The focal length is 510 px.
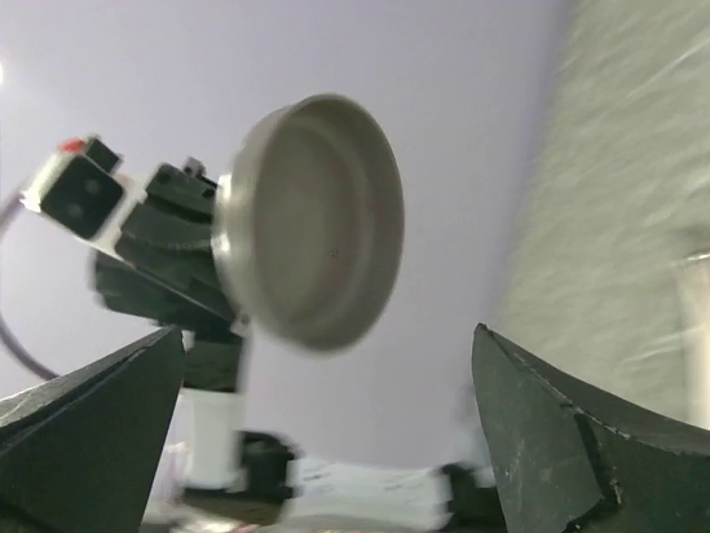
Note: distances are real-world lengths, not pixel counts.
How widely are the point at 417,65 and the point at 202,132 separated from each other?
362 millimetres

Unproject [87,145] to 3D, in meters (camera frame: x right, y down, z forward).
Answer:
(-0.162, -0.073, 0.303)

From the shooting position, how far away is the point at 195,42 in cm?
78.4

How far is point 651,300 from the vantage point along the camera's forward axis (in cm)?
54.6

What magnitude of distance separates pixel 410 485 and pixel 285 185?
0.512m

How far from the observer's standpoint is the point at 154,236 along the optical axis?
0.962 ft

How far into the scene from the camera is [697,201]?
0.506 metres

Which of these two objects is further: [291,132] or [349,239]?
[349,239]

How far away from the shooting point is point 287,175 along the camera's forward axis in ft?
0.758

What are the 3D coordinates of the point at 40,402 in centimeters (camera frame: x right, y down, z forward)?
(-5.5, 2.4, 8.7)

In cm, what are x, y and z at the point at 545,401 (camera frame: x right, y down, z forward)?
(3.5, 2.5, 9.3)

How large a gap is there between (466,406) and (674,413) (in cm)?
49.7

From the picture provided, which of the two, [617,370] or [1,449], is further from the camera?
[617,370]

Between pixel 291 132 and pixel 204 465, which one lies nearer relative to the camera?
pixel 291 132

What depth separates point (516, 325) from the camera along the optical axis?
0.830 meters

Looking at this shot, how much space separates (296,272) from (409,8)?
70.2 centimetres

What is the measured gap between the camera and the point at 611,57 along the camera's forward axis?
68.5cm

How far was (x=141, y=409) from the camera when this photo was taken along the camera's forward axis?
11.7cm

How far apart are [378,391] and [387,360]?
0.065 metres

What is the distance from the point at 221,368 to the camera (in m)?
0.417

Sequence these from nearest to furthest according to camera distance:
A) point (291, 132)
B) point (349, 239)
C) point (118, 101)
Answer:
point (291, 132) < point (349, 239) < point (118, 101)

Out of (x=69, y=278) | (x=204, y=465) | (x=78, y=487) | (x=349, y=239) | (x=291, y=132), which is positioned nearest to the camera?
(x=78, y=487)

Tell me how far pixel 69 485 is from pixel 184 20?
0.832 m
